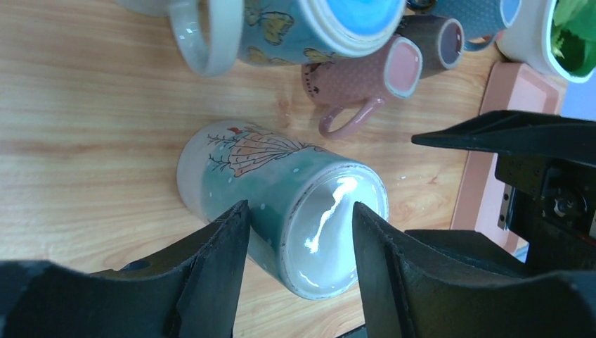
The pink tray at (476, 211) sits 442 millimeters from the gripper's fingertips.
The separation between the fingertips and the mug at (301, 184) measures 17 millimeters.
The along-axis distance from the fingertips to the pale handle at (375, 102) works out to 115 millimeters.
